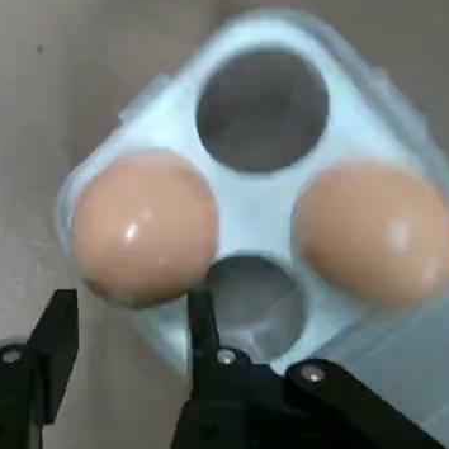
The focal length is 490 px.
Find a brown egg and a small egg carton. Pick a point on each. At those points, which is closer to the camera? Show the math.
Brown egg: at (377, 231), depth ≈ 12.5 cm
Small egg carton: at (275, 104), depth ≈ 17.5 cm
Depths: 12.5 < 17.5
Answer: brown egg
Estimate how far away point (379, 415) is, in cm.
9.1
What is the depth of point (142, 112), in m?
0.144
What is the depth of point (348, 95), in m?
0.143
